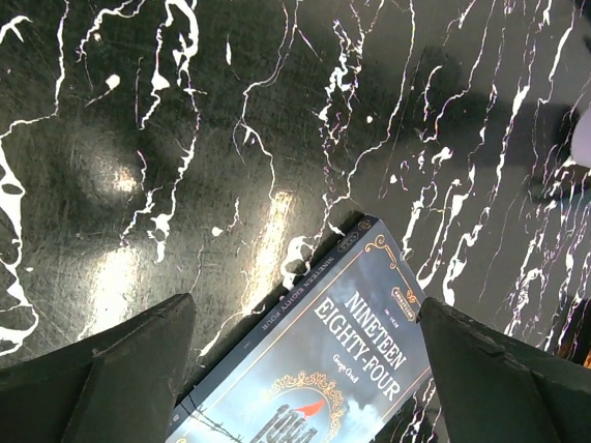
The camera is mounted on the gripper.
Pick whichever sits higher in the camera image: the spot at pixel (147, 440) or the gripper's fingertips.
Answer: the gripper's fingertips
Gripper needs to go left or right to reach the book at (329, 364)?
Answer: right
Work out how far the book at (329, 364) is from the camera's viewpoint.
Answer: roughly 28.6 cm
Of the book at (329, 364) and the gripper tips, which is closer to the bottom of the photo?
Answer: the book at (329, 364)
